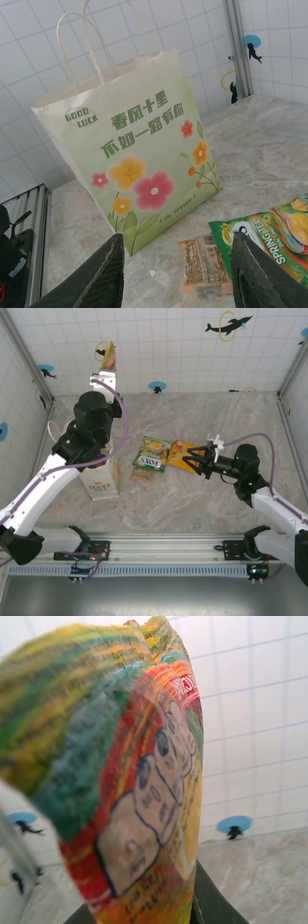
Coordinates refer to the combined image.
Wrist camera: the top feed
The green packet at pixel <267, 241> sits 12.2 inches from the camera.
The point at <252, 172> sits 18.9 inches from the camera.
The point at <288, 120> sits 23.6 inches from the camera.
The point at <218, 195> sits 18.0 inches from the camera.
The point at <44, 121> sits 12.2 inches from the camera.
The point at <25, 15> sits 24.1 inches from the camera.
